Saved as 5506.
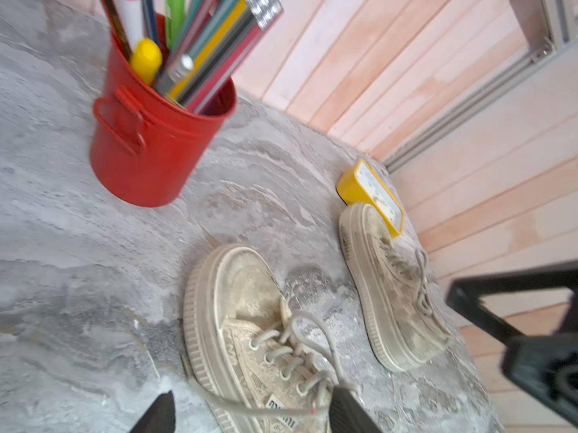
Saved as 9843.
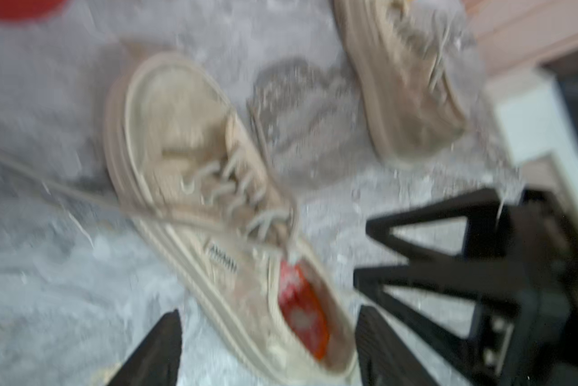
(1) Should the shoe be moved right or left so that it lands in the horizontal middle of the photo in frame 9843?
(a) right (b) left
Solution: (a)
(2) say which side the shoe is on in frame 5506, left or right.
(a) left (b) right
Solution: (b)
